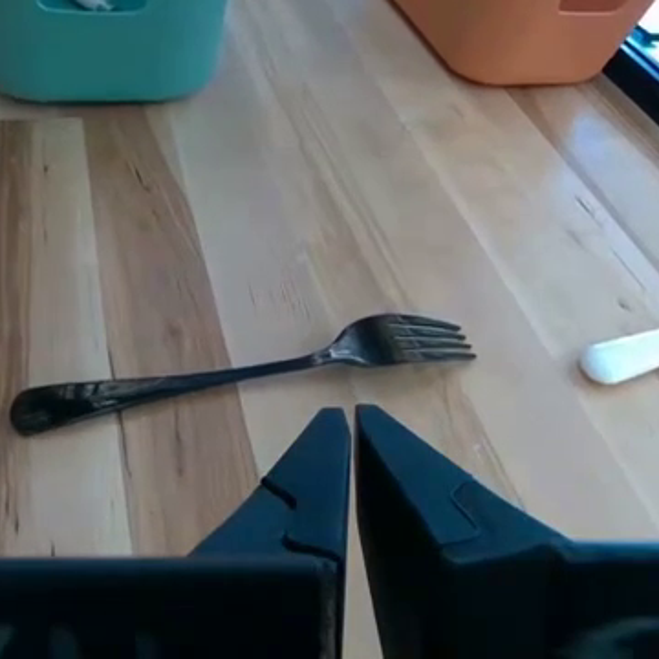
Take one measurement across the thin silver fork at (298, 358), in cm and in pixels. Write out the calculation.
True span ≈ 17.4 cm
Edges: (12, 407), (459, 331)
Span in the image = sqrt((459 - 12)^2 + (407 - 331)^2) = 453 px
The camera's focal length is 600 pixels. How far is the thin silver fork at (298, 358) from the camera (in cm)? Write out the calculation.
Depth = focal length * true span / span in the image = 600 * 17.4 / 453 = 23.0 cm
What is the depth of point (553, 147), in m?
0.355
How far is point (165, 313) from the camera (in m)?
0.236
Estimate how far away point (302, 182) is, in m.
0.299
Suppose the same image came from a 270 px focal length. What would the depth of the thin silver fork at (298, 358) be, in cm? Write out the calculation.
Depth = focal length * true span / span in the image = 270 * 17.4 / 453 = 10.4 cm
